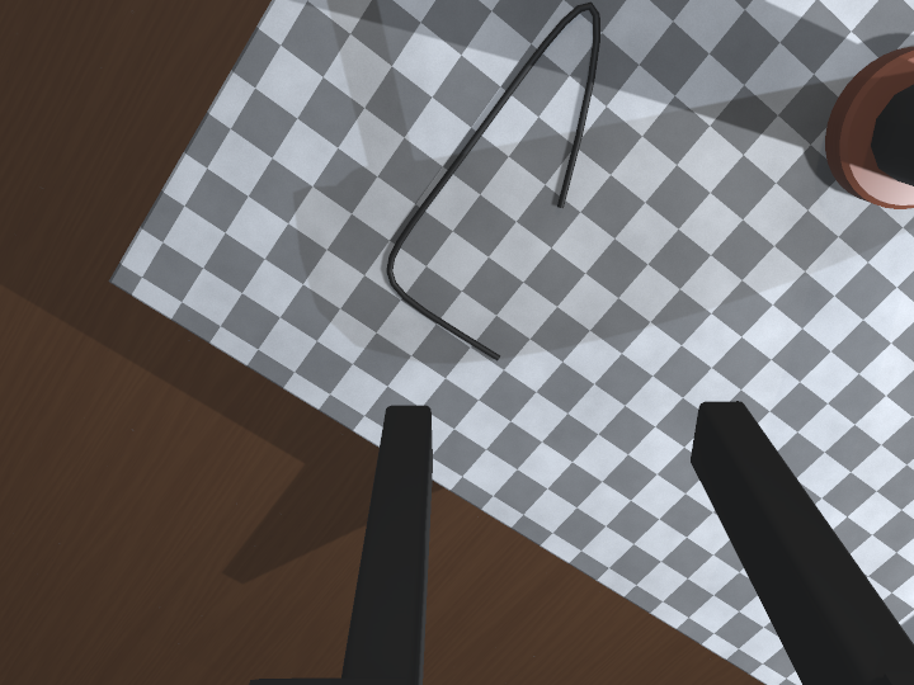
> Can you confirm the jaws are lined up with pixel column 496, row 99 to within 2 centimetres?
No.
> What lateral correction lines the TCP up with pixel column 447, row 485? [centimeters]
3.1 centimetres left, more or less.
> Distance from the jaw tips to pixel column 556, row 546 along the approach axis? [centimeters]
That'd be 27.4 centimetres.
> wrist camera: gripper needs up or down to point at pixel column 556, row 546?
Move down in the image.
